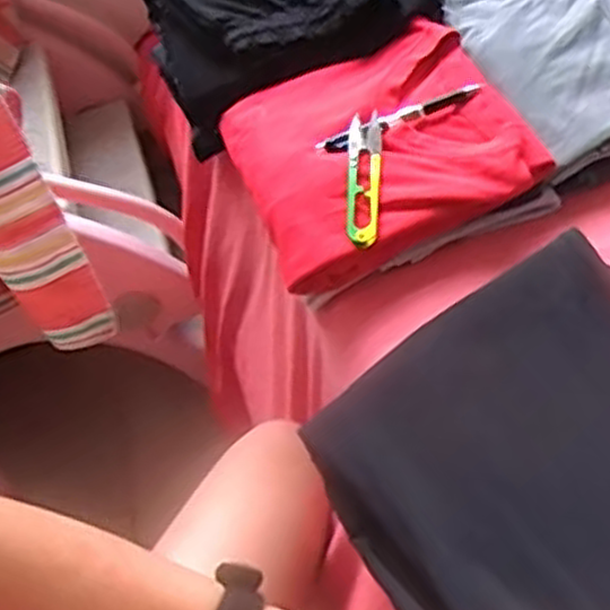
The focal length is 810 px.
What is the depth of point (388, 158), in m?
0.656
